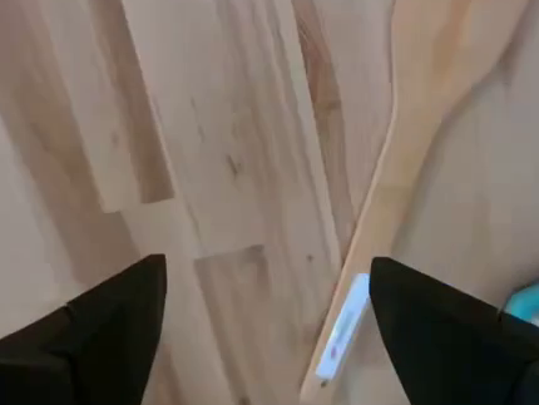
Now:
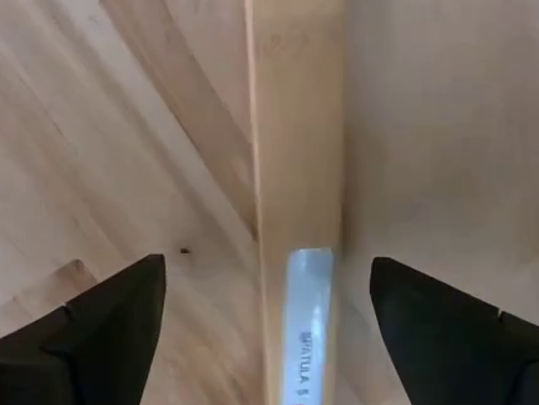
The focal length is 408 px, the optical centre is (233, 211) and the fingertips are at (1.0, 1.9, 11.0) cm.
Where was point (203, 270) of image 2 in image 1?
[313, 269]
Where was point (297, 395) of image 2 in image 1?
[335, 343]
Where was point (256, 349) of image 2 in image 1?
[322, 316]
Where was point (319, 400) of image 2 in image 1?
[344, 349]
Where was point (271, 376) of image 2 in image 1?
[325, 330]
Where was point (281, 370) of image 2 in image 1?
[331, 328]
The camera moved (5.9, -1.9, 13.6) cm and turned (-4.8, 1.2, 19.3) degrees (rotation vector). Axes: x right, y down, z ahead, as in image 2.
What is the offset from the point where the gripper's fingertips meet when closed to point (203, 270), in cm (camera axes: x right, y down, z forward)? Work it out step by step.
Match in image 1: (313, 269)
Lens distortion: small
Without the rotation = (313, 269) rotated by (4.8, -1.2, -19.3) degrees = (313, 207)
Shift in x = 313 - 203 = 110 px
Pixels from centre = 313 - 233 = 80 px
Depth = (focal length * move right - pixels from centre * move ahead) / shift = (408 * 5.9 - 80 * 13.6) / 110 = (2407.2 - 1088) / 110 = 1319.2 / 110 = 12.0 cm
Right of the camera = (x - centre x) * depth / focal length = (203 - 233) * 12.0 / 408 = -0.9 cm
Down from the camera = (y - centre y) * depth / focal length = (270 - 211) * 12.0 / 408 = 1.7 cm
Offset = (right, down, depth) - fingertips = (-0.9, 1.7, 12.0) - (1.0, 1.9, 11.0) = (-1.9, -0.2, 1.0) cm
Would the fingertips close on that exact spot? maybe
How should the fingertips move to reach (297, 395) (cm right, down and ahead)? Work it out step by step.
Match in image 1: (335, 343)
Lens distortion: small
Without the rotation = (335, 343) rotated by (4.8, -1.2, -19.3) degrees = (355, 268)
Shift in y = 268 - 395 = -127 px
Pixels from centre = 268 - 211 = 57 px
Depth = (focal length * move down - pixels from centre * move ahead) / shift = (408 * (-1.9) - 57 * 13.6) / (-127) = (-775.2 - 775.2) / (-127) = -1550.4 / (-127) = 12.2 cm
Right of the camera = (x - centre x) * depth / focal length = (297 - 233) * 12.2 / 408 = 1.9 cm
Down from the camera = (y - centre y) * depth / focal length = (395 - 211) * 12.2 / 408 = 5.5 cm
Offset = (right, down, depth) - fingertips = (1.9, 5.5, 12.2) - (1.0, 1.9, 11.0) = (0.9, 3.6, 1.2) cm
Would the fingertips close on that exact spot? no
